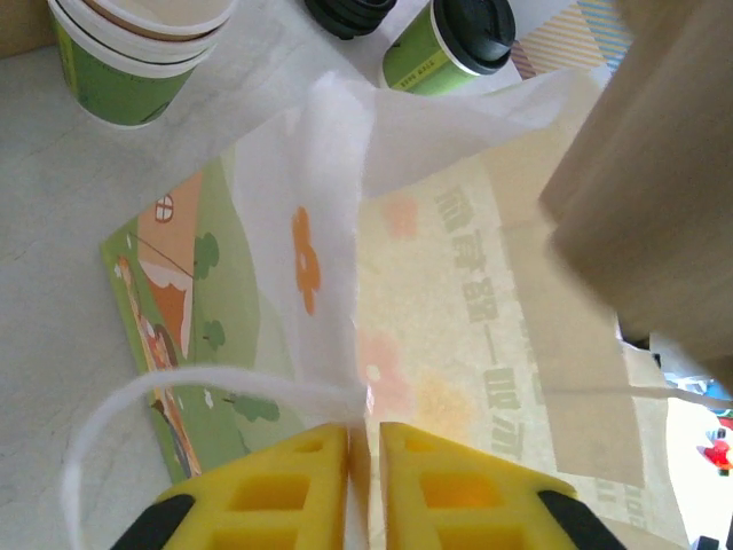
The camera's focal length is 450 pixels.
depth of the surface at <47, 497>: 27 centimeters.
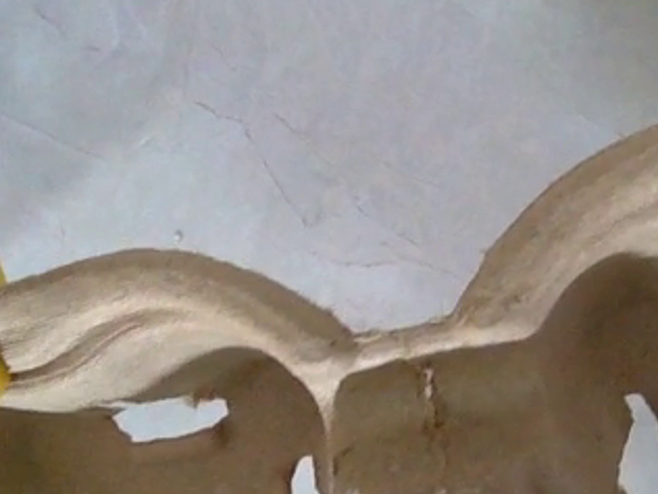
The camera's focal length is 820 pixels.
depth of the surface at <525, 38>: 36 centimeters.
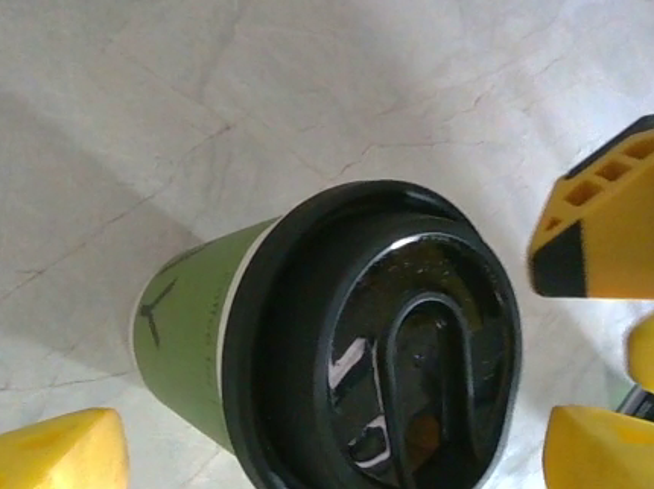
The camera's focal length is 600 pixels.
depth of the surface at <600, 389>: 42 centimeters.
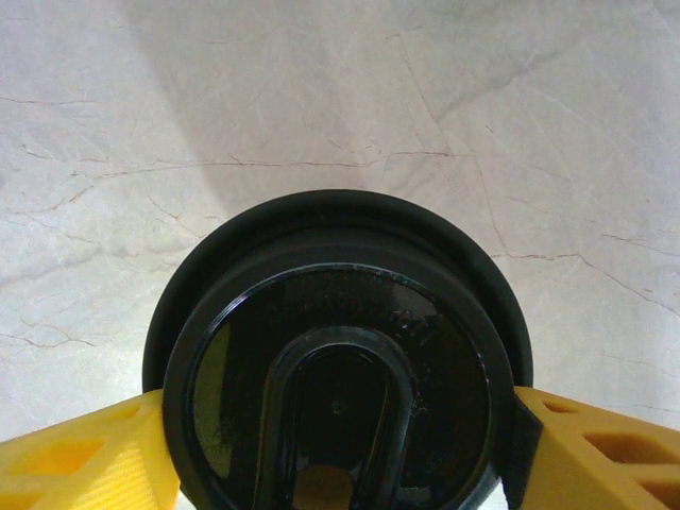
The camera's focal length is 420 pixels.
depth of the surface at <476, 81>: 19 centimeters.
